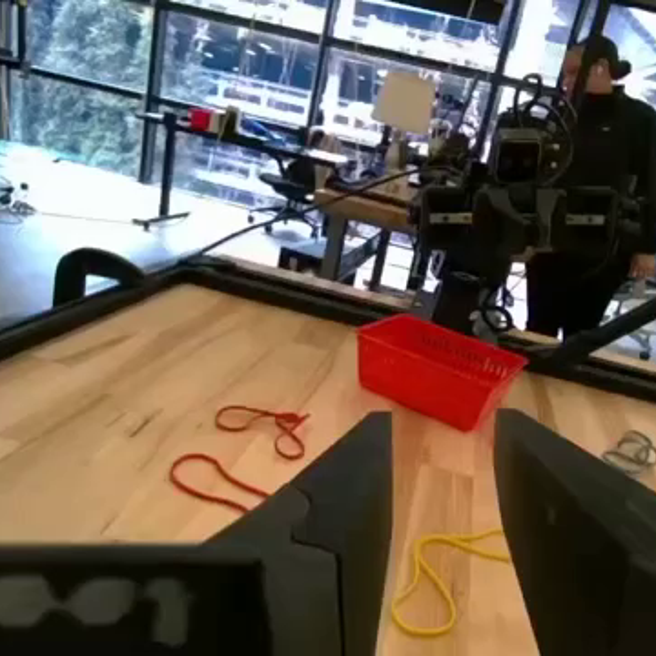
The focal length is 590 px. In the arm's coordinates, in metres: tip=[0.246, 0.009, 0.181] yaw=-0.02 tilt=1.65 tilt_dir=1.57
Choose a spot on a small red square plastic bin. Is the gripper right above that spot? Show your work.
Small red square plastic bin: at (430, 367)
Going straight down, the gripper lands: below the image
Gap right in the image ≈ 0.050 m
Gap up in the image ≈ 0.425 m
Image right, in the arm's axes = (cos(yaw), sin(yaw)) = (cos(-0.02), sin(-0.02)) = (1.000, -0.020)
Image up, in the arm's axes = (-sin(yaw), cos(yaw)) = (0.020, 1.000)
Move = gap right · image right + gap up · image up = 0.050 · (1.000, -0.020) + 0.425 · (0.020, 1.000) = (0.059, 0.424) m
New position = tip + move = (0.246, 0.009) + (0.059, 0.424) = (0.305, 0.433) m
Distance to move = √(0.059² + 0.424²) = 0.428 m
Lined up (within 0.02 m)? 0.428 ≥ 0.02, so no
